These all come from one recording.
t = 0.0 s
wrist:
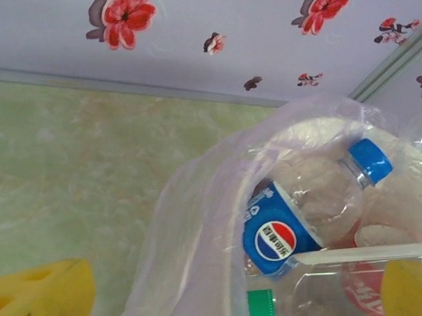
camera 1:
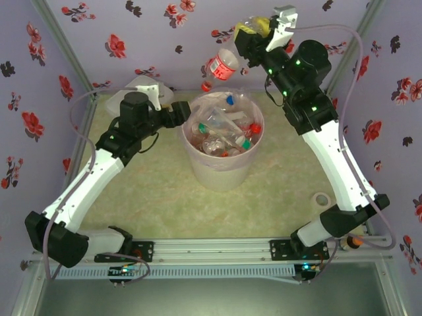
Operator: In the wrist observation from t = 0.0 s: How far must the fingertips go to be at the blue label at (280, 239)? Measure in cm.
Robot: 14.9 cm.
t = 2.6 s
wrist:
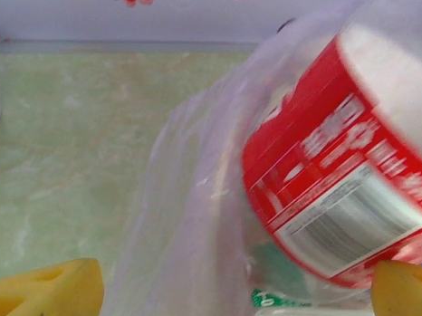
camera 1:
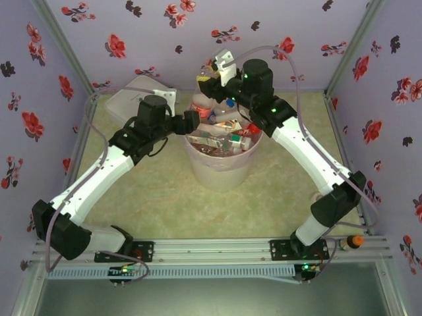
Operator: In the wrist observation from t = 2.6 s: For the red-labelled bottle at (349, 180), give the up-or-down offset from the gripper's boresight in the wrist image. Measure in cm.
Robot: Up by 2.4 cm.
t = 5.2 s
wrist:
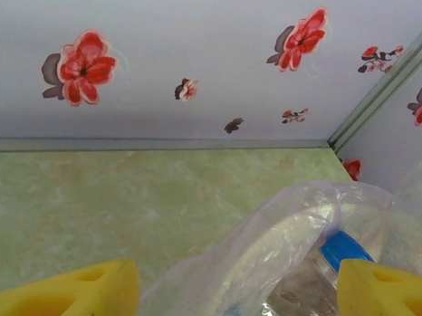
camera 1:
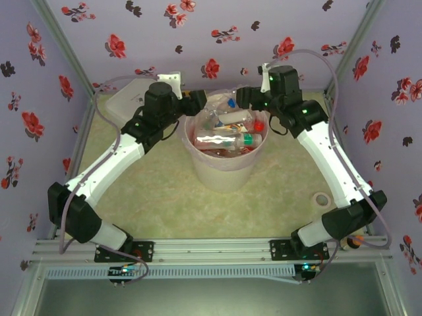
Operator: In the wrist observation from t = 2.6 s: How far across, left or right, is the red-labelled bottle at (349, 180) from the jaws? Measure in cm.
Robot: Right by 2.6 cm.
